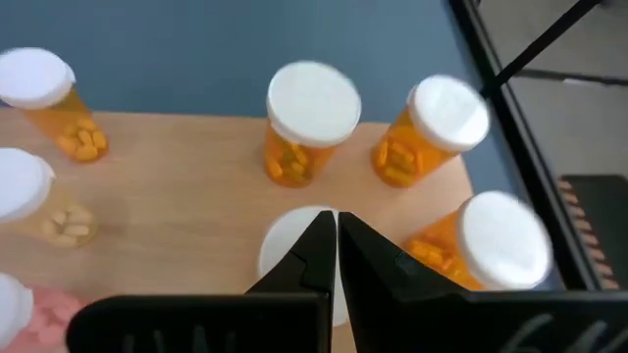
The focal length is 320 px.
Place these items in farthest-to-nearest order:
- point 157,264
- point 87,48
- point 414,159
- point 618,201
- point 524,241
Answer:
point 618,201
point 87,48
point 414,159
point 157,264
point 524,241

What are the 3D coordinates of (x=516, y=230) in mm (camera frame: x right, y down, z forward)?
(94, 26, 145)

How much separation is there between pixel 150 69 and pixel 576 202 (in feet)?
6.254

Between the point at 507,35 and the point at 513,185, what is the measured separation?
7.036ft

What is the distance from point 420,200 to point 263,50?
199mm

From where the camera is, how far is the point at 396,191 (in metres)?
0.218

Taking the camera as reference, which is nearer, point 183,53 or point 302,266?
point 302,266

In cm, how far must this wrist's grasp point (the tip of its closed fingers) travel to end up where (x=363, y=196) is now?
10.4

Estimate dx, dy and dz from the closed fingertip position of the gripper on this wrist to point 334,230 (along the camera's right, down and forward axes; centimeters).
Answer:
(-0.4, -0.3, -2.0)

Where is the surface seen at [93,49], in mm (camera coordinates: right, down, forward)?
(-180, -103, 260)

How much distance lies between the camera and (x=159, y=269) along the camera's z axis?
165 millimetres

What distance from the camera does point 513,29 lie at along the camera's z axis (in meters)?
2.012

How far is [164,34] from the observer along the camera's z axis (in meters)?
0.283

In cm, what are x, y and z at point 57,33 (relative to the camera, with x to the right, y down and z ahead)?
(-20.9, -11.5, 25.9)

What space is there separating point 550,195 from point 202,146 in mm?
305

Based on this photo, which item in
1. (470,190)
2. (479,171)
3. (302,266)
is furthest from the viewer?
(479,171)

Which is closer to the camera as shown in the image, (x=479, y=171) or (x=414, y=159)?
(x=414, y=159)

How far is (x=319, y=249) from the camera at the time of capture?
0.076 metres

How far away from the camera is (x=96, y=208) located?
0.558 ft

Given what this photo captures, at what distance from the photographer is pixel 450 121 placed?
0.166 m

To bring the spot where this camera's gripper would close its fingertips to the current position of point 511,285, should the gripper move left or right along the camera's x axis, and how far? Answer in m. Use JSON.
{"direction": "right", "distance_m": 0.074}

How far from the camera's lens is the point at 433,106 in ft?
0.549

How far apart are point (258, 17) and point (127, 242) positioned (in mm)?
250

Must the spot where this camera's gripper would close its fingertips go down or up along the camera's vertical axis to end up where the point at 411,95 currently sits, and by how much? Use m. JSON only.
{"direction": "up", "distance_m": 0.061}

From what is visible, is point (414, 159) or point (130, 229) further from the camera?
point (414, 159)

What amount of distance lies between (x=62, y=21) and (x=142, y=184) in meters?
0.195

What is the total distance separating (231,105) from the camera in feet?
0.878
